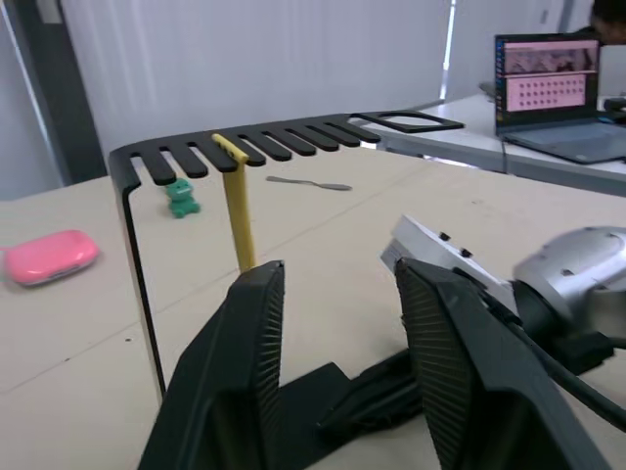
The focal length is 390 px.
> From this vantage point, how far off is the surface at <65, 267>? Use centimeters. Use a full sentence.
The distance between the lens and the surface at <65, 267> is 37.5 centimeters.
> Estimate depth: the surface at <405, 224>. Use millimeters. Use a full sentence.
From where the picture was taken, the surface at <405, 224> is about 210 millimeters away.
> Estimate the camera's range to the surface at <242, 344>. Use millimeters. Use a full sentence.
The surface at <242, 344> has a depth from the camera of 64 millimeters.
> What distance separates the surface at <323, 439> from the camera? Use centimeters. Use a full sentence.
From the lens, the surface at <323, 439> is about 22.3 centimeters away.
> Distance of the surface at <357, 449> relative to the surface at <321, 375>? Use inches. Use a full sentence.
The surface at <321, 375> and the surface at <357, 449> are 2.2 inches apart.
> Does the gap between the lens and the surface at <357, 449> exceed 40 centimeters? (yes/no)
no
